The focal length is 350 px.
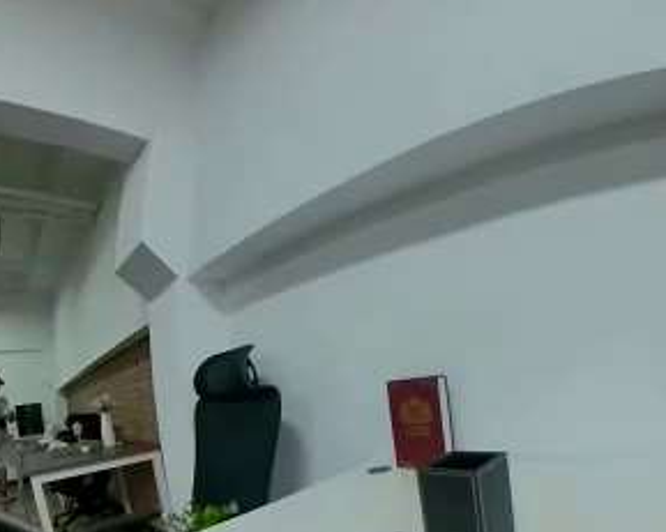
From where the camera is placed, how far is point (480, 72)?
696 millimetres

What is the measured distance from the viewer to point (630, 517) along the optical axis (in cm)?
25.4

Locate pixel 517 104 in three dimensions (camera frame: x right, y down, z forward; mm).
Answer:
(335, -335, 620)

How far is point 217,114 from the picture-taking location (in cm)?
153.5

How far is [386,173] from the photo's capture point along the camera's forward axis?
34.15 inches

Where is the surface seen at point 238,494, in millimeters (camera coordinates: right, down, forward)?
(-325, 664, 931)

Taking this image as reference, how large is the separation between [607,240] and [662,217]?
0.12m

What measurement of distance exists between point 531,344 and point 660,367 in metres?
0.27

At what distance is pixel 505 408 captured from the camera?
647mm

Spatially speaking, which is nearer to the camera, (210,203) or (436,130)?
(436,130)

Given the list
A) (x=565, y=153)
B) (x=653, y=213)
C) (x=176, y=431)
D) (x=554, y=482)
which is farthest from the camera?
(x=176, y=431)

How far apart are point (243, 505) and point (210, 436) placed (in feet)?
0.97

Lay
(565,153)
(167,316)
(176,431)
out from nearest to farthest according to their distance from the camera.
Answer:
(565,153) < (176,431) < (167,316)

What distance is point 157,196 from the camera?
4.898ft

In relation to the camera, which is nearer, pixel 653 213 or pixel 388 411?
pixel 653 213

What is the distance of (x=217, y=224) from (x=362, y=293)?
0.64m

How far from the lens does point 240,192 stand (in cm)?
124.9

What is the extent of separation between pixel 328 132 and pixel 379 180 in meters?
0.22

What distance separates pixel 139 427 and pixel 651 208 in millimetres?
3006

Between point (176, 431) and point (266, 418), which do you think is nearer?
point (266, 418)

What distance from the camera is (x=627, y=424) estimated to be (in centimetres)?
46.3

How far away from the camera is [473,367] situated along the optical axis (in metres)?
0.72

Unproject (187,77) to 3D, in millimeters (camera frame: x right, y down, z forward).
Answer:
(-768, -984, 1818)
